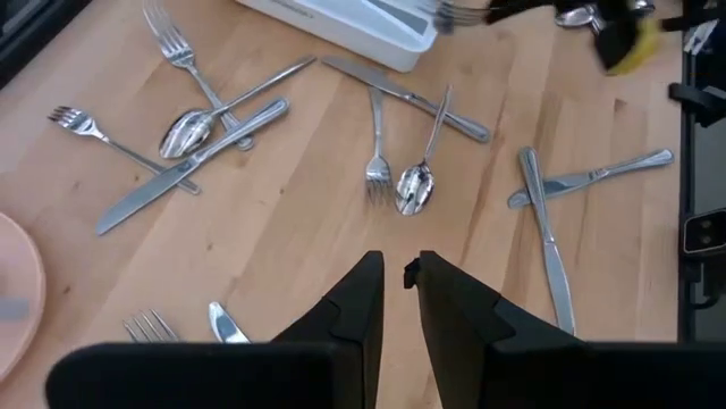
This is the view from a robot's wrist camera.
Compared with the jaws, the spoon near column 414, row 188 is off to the right.
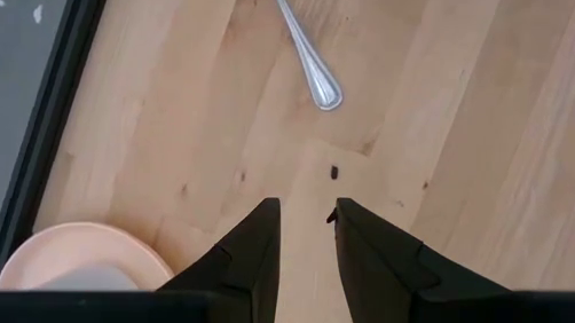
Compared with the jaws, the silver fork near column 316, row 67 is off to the right.
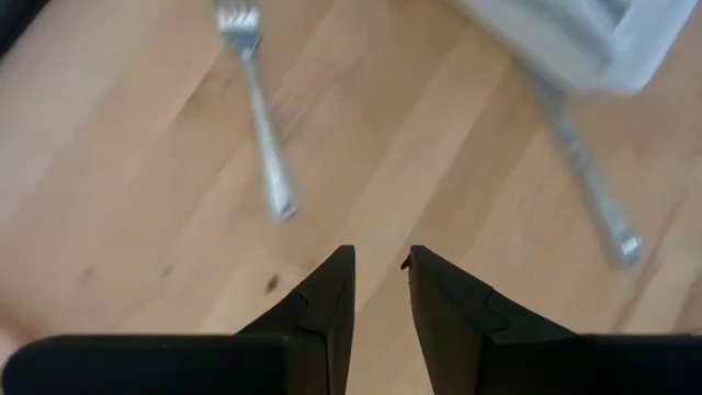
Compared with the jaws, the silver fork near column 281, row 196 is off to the left.
